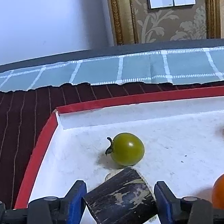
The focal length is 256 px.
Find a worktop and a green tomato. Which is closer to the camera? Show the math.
Worktop: pixel (156, 65), depth ≈ 48.3 cm
Green tomato: pixel (127, 148), depth ≈ 25.1 cm
Comparison: 25.1 < 48.3
Closer to the camera: green tomato
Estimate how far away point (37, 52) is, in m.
0.863
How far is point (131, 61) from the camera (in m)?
0.511
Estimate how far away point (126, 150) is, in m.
0.251
